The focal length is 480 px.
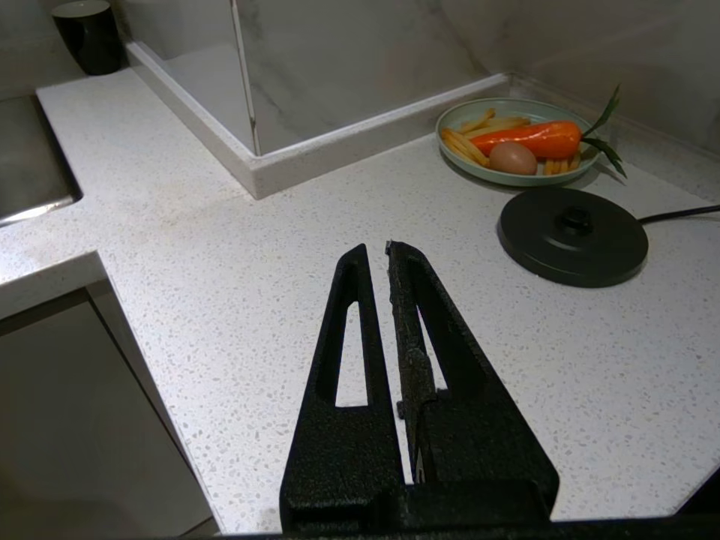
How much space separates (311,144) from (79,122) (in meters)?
0.38

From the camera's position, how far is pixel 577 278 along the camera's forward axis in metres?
0.44

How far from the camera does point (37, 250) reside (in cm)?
48.5

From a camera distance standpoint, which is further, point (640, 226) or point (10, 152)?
point (10, 152)

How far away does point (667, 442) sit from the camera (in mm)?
332

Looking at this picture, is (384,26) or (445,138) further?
(445,138)

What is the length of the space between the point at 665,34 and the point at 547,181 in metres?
0.19

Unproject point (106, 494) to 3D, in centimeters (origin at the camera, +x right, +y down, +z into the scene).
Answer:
(-39.4, 34.7, 72.6)

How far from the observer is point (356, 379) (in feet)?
1.22

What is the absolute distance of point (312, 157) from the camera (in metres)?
0.56

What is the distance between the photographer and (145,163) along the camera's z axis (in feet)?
1.98

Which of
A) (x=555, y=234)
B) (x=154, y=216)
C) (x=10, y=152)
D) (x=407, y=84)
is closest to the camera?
(x=555, y=234)

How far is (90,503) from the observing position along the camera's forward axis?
2.358 feet

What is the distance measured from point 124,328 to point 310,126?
0.33m

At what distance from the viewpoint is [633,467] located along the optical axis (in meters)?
0.32

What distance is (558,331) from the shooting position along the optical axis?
404mm

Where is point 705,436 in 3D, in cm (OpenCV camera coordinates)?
(23.7, 11.5, 33.4)

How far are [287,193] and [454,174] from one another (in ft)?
0.65

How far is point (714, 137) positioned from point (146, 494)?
37.05 inches

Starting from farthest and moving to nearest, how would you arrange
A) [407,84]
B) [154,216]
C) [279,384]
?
[407,84], [154,216], [279,384]

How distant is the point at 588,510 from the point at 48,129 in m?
0.85

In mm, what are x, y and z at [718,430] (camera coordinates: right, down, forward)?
(249, 112, 338)

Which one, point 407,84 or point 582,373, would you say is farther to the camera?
point 407,84
